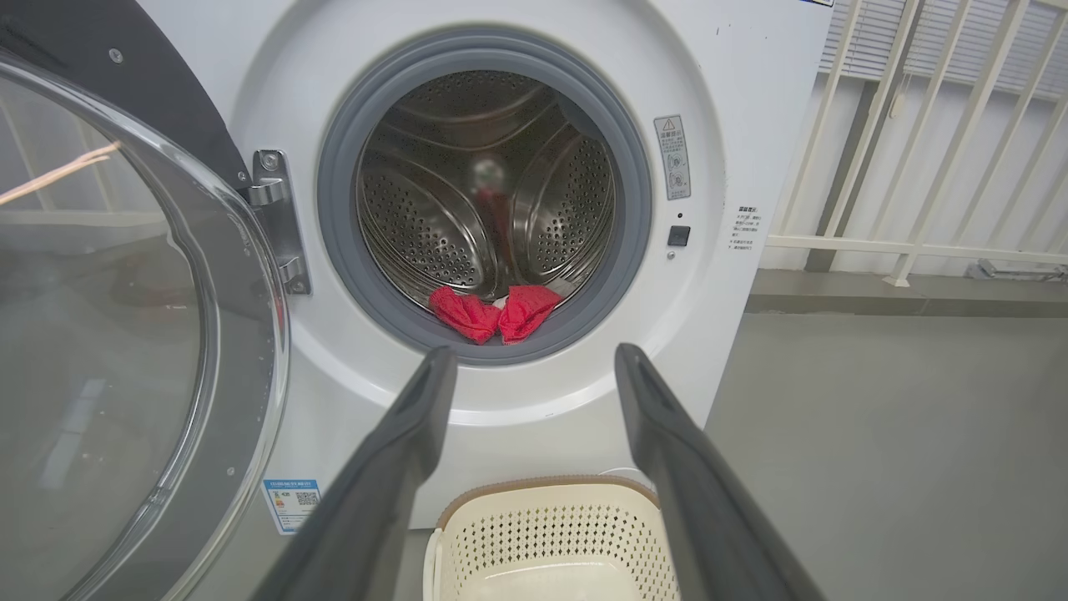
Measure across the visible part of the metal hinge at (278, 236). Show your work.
Actual span ≈ 13.7 cm
Endpoints: (261, 151), (289, 292)
Span in pixels = sqrt((289 - 261)^2 + (292 - 151)^2) = 144 px
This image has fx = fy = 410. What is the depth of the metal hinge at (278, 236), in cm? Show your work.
Depth = focal length * actual span / span in pixels = 410 * 13.7 / 144 = 39.0 cm
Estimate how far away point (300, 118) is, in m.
0.355
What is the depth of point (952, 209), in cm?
145.5
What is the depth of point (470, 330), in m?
0.497
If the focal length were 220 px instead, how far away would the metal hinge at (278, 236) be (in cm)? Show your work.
Depth = focal length * actual span / span in pixels = 220 * 13.7 / 144 = 20.9 cm
